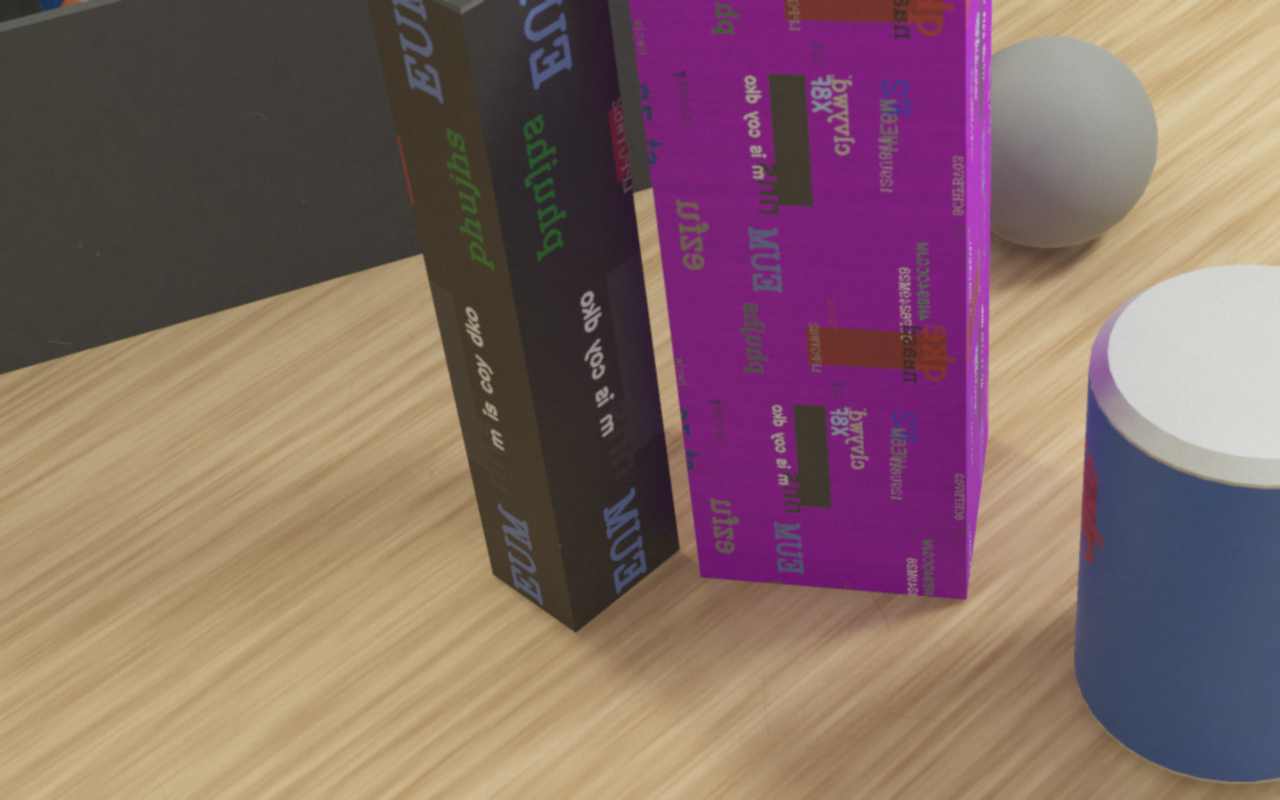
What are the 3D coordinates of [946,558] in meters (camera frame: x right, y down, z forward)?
(0.082, 0.042, 0.561)

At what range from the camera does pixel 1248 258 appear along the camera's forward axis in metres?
0.666

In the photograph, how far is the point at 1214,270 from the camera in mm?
493

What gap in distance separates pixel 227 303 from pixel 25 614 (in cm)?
13.9

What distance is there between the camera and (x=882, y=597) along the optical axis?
1.887 ft

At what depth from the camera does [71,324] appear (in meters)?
0.685

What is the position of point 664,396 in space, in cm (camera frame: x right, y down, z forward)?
(0.8, -0.1, 64.6)

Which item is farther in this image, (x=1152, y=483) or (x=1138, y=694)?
(x=1138, y=694)

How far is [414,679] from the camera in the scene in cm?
57.1

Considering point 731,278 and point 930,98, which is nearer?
point 930,98

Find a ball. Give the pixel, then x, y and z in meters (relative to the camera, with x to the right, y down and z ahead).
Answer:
(1066, 141), at (0.129, -0.078, 0.633)

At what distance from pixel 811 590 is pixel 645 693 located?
2.23 inches

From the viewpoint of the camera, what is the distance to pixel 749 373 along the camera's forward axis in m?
0.531

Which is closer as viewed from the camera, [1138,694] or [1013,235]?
[1138,694]

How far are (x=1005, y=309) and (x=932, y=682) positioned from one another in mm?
154

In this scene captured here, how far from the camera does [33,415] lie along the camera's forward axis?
67.1 cm

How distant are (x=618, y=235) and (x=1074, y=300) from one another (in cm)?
20.2

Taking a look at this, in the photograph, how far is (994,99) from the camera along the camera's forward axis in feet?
2.111
